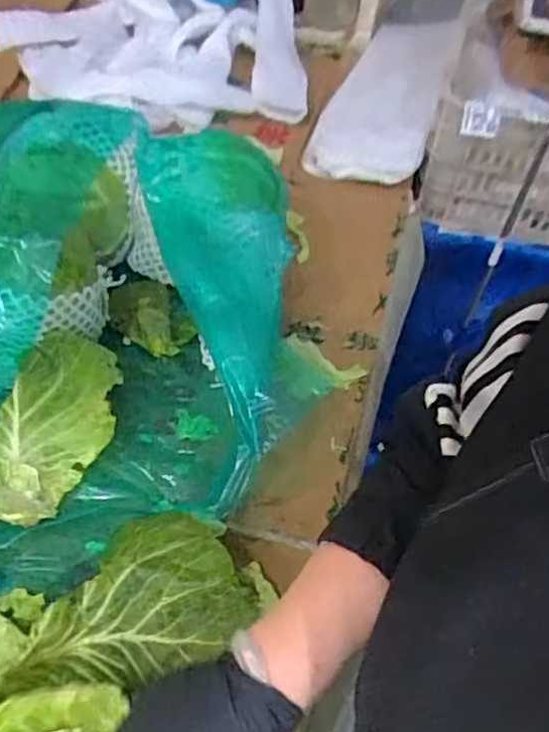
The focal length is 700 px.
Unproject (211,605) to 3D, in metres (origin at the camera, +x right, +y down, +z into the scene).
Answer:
(-0.047, 0.179, 0.499)

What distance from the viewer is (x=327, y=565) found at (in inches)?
16.52

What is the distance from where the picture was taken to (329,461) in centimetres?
68.1

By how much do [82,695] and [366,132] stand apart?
814mm

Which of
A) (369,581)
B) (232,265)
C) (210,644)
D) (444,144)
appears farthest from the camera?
(444,144)

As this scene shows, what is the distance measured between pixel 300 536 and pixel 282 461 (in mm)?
80

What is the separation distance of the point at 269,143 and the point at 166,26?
0.25 m

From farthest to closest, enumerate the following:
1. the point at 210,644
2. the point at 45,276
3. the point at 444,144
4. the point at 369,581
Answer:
1. the point at 444,144
2. the point at 45,276
3. the point at 210,644
4. the point at 369,581

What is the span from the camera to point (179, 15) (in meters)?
1.10

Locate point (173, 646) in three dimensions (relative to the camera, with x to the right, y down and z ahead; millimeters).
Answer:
(-75, 211, 495)

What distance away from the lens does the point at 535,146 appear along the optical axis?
3.054 feet

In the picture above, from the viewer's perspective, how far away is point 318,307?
0.82m

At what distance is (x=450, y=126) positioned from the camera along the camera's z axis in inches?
37.22

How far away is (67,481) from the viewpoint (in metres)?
0.63

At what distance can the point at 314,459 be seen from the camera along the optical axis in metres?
0.68

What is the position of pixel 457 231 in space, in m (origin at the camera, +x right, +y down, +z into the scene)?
(0.251, -0.179, 1.061)

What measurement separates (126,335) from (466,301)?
545 mm

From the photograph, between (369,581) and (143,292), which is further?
(143,292)

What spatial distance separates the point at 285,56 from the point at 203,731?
3.394ft

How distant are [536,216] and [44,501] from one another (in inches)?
29.73

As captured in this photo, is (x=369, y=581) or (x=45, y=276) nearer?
(x=369, y=581)

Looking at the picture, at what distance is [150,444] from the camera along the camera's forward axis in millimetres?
664
